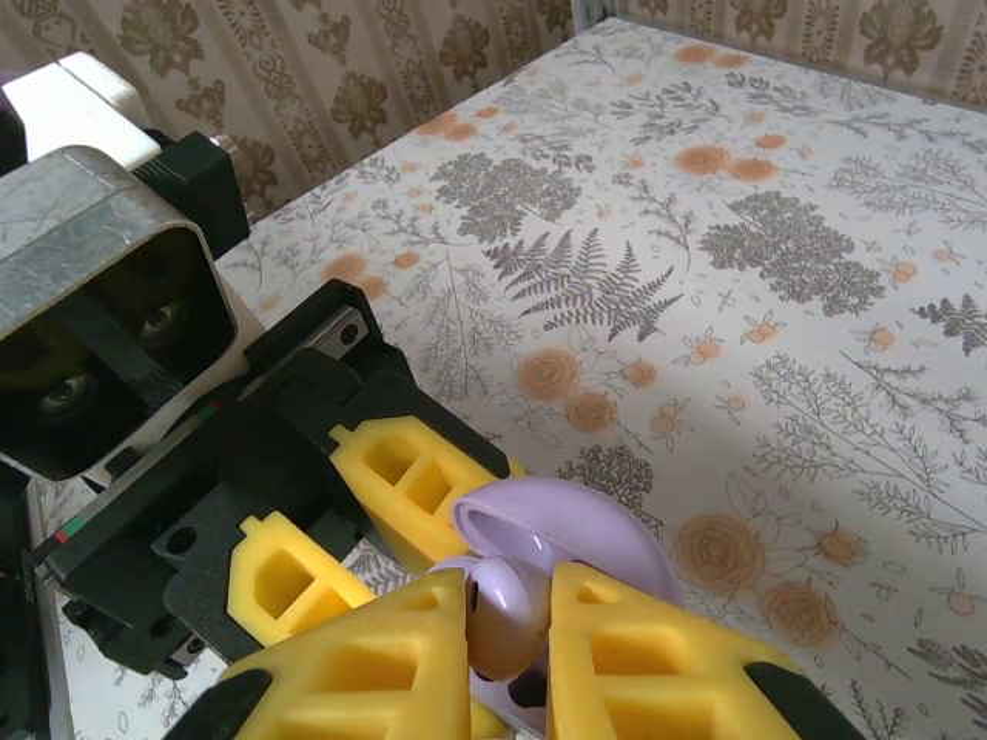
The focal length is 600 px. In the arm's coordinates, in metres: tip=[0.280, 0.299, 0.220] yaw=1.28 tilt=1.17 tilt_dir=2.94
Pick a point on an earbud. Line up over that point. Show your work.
Earbud: at (509, 592)
Where the gripper would land: (505, 598)
Gap right in the image ~ 0.003 m
Gap up in the image ~ -0.004 m
Image right, in the arm's axes = (cos(yaw), sin(yaw)) = (cos(1.28), sin(1.28)) = (0.287, 0.958)
Image up, in the arm's axes = (-sin(yaw), cos(yaw)) = (-0.958, 0.287)
Move = gap right * image right + gap up * image up = 0.003 * (0.287, 0.958) + (-0.004) * (-0.958, 0.287) = (0.005, 0.002) m
Target = tip + move = (0.280, 0.299) + (0.005, 0.002) = (0.285, 0.301) m
Length of the move = sqrt(0.005**2 + 0.002**2) = 0.005 m
Lined up to begin with (within 0.02 m)? 0.005 < 0.02, so yes
